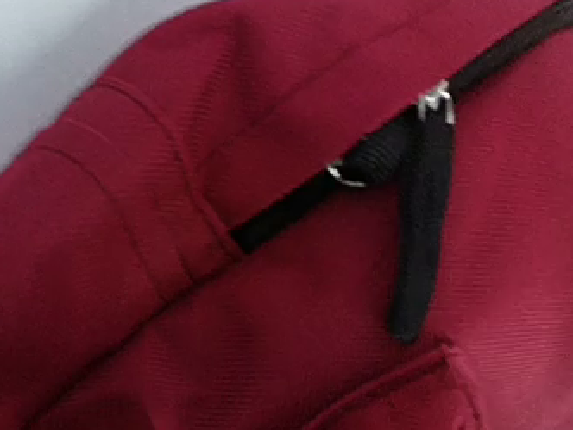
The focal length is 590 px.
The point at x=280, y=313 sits 11.1 centimeters from the camera.
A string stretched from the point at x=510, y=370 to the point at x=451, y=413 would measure 2.1 centimeters.
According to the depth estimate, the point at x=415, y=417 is 10.5 centimeters from the camera.
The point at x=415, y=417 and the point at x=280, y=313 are 3.3 centimeters apart.
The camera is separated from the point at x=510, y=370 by 12.0 centimeters.
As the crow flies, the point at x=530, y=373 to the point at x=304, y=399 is 5.4 centimeters.
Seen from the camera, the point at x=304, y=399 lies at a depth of 10.6 centimeters.
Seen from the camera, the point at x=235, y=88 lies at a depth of 11.9 centimeters.
